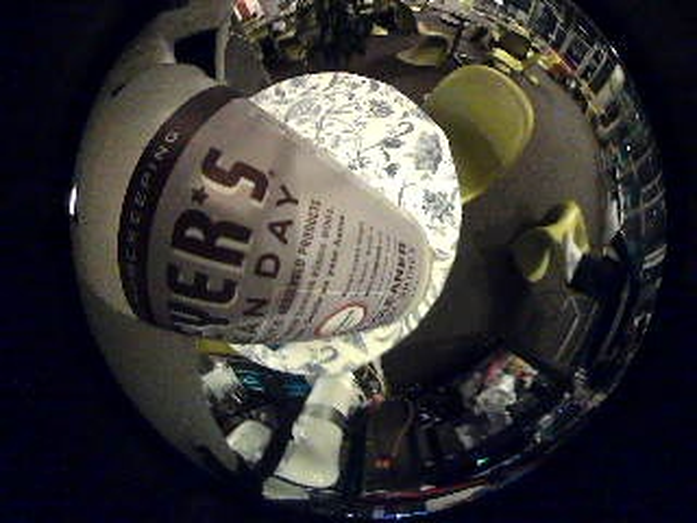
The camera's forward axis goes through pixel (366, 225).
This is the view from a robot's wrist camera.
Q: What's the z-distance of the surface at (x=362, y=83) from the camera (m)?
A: Approx. 0.439 metres
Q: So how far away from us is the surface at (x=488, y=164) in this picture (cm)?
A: Approx. 54.6 centimetres
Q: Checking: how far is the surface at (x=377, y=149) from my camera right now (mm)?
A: Approx. 383 millimetres
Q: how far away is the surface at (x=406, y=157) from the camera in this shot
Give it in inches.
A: Approx. 14.7 inches
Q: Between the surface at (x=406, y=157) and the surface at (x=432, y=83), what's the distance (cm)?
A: Approx. 187.2 centimetres
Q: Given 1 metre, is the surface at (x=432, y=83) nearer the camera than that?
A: No
